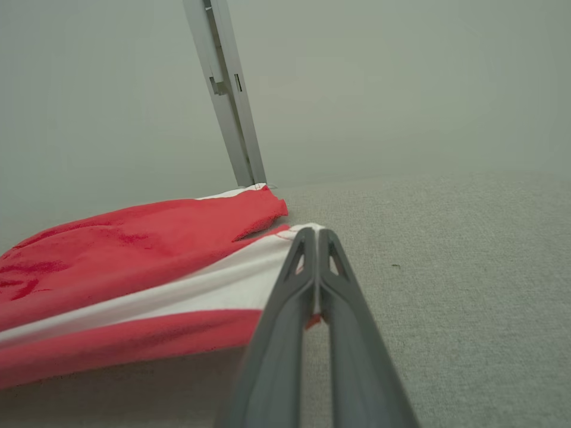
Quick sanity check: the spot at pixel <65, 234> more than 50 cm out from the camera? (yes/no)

no

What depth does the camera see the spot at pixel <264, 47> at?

59.4 cm

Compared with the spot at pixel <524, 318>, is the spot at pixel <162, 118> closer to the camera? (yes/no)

no

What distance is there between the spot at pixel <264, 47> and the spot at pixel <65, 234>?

48.7 cm

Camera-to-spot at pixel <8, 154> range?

77.6 cm

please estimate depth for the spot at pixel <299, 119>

66.3 cm

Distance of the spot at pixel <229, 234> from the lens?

31.1 cm

